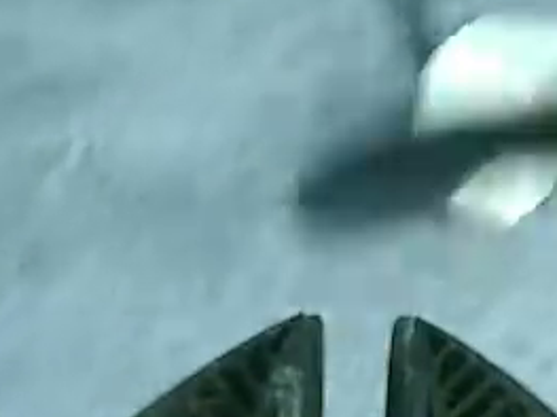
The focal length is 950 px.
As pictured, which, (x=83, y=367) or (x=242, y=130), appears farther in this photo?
(x=83, y=367)

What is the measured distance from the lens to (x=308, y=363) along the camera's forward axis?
12.1 centimetres

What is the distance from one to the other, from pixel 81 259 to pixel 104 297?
0.033 feet

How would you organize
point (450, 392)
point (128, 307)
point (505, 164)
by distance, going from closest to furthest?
point (450, 392), point (505, 164), point (128, 307)

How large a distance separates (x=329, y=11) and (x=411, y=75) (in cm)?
2.1

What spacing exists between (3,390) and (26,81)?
74 millimetres

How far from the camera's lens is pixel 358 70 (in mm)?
191

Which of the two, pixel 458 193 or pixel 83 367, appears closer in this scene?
pixel 458 193

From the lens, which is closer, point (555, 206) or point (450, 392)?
point (450, 392)

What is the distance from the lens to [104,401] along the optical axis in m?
0.23

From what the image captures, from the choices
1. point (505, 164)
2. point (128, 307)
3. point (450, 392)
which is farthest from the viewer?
point (128, 307)

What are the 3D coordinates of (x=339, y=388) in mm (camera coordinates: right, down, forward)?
(14, 41, 219)

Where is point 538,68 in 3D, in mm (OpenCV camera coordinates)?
(52, -28, 186)

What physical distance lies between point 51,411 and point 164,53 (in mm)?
91

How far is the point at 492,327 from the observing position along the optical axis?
0.21m

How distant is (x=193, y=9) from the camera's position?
190mm

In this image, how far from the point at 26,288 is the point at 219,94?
0.06 meters

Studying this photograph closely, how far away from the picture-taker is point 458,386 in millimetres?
113

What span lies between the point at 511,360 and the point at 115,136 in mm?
99

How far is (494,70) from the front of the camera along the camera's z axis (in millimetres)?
187

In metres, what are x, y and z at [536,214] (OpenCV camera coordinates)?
(0.054, 0.001, 0.197)

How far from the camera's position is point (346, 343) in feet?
0.70

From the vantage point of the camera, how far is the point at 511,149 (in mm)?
193
